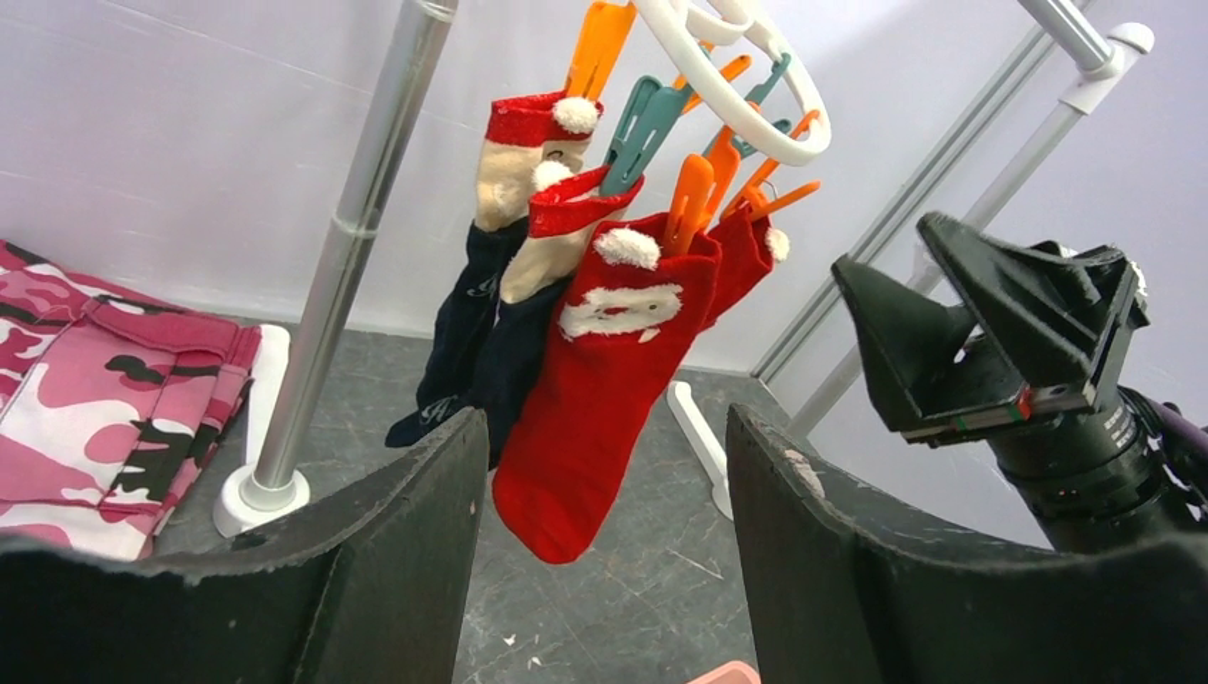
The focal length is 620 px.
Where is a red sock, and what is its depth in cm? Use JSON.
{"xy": [640, 295], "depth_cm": 29.3}
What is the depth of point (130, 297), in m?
0.503
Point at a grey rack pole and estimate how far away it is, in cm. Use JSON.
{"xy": [413, 46], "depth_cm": 27.1}
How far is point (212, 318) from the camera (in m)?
0.522
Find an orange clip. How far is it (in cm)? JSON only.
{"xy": [597, 39], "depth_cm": 27.1}
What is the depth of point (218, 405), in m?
0.462
